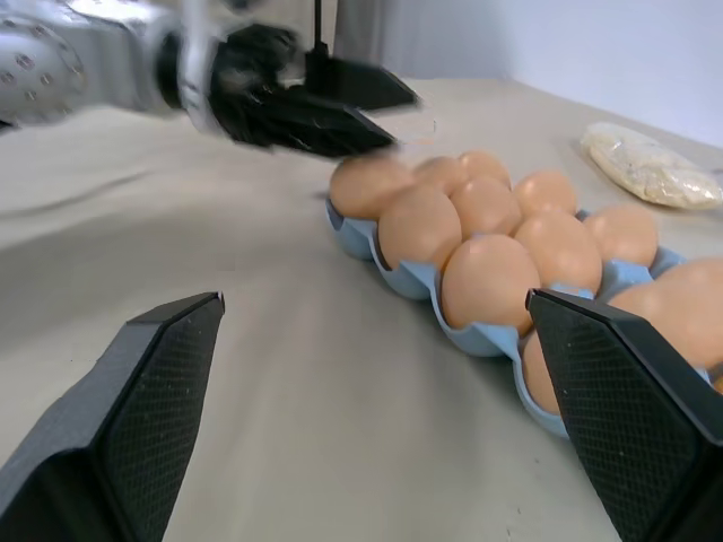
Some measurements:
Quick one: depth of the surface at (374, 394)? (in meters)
About 0.183 metres.
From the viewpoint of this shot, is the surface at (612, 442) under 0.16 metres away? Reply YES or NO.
YES.
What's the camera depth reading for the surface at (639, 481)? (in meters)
About 0.065 metres.
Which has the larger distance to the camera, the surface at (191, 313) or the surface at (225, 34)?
The surface at (225, 34).
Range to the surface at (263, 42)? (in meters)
About 0.235 metres.
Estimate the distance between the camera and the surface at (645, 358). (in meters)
About 0.067 metres.
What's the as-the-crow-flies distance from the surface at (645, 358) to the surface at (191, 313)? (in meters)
About 0.078 metres.
